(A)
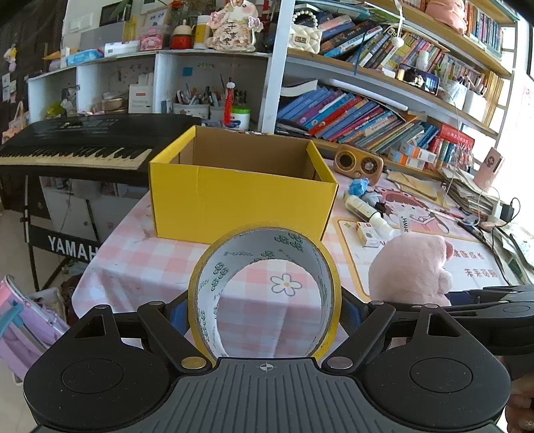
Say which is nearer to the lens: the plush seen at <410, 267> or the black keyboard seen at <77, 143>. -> The plush.
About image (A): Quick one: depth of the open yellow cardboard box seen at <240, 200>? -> 12.4 in.
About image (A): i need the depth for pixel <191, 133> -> 16.9 in.
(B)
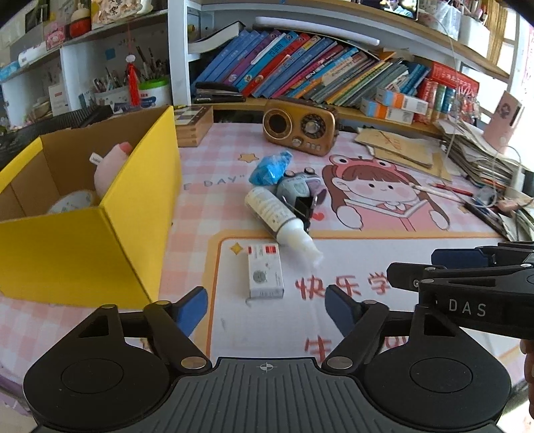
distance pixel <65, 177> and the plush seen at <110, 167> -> 5.7 in.
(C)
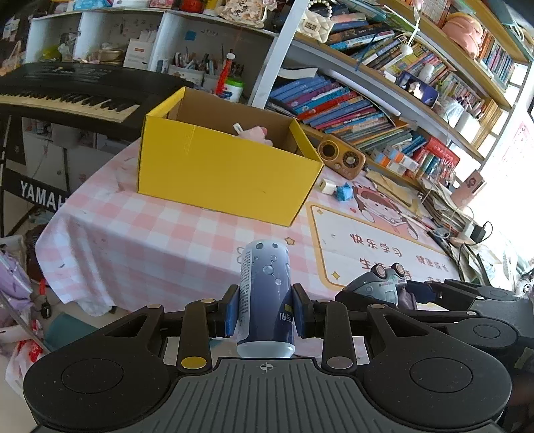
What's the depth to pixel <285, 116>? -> 18.3 in.
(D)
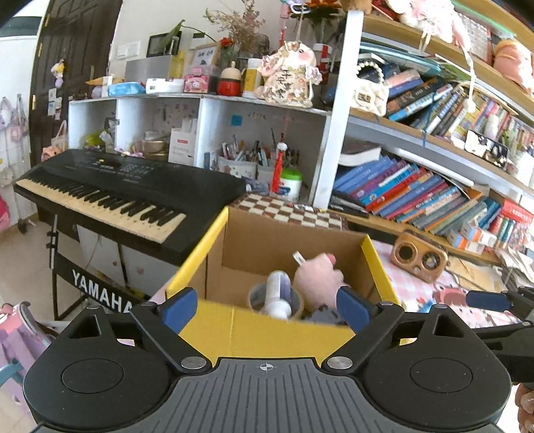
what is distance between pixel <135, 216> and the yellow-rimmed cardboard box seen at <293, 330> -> 18.8 in.
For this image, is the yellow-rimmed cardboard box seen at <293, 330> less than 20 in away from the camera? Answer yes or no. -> Yes.
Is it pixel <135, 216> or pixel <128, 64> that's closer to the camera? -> Pixel <135, 216>.
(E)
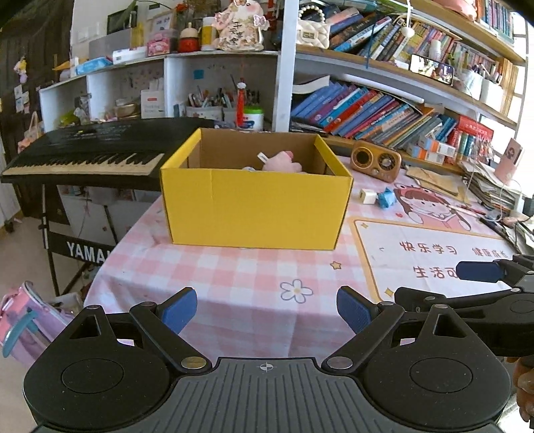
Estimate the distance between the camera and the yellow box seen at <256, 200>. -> 11.9 in.
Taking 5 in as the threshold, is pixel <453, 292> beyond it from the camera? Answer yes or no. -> Yes.
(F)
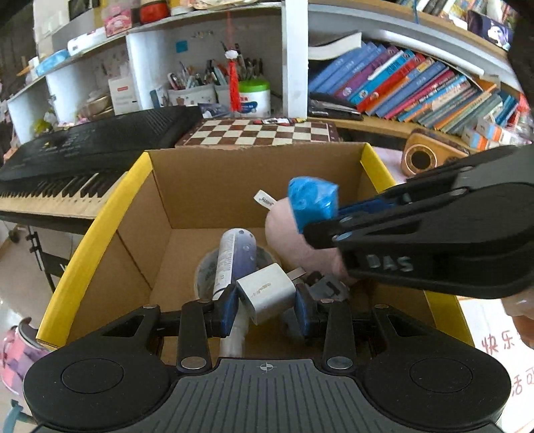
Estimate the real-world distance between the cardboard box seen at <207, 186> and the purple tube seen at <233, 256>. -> 4.2 in.
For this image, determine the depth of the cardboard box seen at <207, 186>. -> 10.4 in.
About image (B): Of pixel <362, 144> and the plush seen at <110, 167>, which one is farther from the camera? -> Pixel <362, 144>.
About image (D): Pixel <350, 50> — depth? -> 18.7 in.
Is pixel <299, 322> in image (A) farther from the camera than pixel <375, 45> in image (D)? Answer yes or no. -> No.
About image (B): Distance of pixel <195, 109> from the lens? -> 18.8 in.
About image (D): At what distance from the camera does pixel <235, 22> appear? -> 22.6 in.
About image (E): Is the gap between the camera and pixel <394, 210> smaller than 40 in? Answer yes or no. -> Yes.
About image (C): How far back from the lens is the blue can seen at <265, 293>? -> 5.1 in.
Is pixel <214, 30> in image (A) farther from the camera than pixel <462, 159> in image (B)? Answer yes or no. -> Yes.
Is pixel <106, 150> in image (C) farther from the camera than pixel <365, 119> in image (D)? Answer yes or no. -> Yes.
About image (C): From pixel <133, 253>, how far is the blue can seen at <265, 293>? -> 8.5 in.
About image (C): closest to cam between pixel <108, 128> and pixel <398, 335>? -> Pixel <398, 335>.
